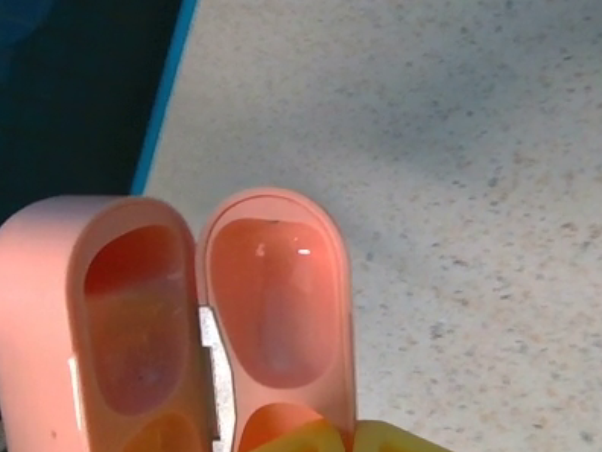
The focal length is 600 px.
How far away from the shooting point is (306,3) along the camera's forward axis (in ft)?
1.410

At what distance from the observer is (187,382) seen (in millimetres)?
91

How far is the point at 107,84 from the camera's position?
68.3 centimetres

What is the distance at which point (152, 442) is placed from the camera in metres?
0.088

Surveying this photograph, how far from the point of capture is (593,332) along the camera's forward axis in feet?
0.677

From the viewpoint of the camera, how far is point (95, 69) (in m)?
0.673

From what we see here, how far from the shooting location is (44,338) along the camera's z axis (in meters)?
0.079

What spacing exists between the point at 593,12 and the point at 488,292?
121 millimetres

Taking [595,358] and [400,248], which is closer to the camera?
[595,358]

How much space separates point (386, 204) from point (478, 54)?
8.8 centimetres

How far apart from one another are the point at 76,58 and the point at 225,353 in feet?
2.131

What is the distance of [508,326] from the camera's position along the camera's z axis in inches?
9.33

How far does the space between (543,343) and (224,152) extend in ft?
1.106

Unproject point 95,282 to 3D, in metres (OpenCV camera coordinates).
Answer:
(-0.028, 0.008, 0.082)

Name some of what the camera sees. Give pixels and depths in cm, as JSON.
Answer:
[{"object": "charging case", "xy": [143, 347], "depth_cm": 8.6}]

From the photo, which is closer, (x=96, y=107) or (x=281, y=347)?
(x=281, y=347)

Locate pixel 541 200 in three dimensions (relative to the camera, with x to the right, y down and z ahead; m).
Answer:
(0.097, -0.010, 0.234)

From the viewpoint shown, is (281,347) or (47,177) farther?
(47,177)
